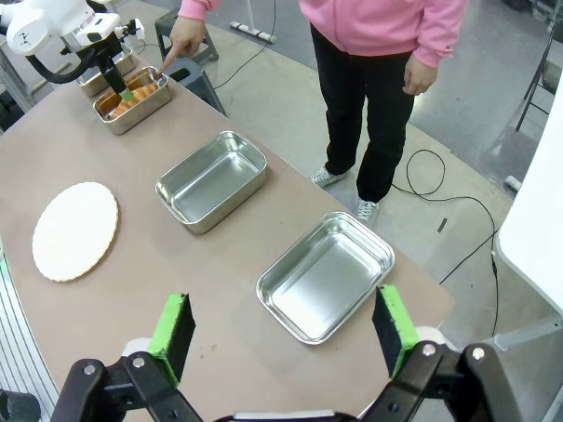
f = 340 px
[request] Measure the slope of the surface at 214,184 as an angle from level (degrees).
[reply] 1
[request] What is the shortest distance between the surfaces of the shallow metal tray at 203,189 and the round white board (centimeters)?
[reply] 10
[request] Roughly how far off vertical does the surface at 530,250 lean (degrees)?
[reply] 87
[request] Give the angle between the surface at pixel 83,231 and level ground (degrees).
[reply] 1
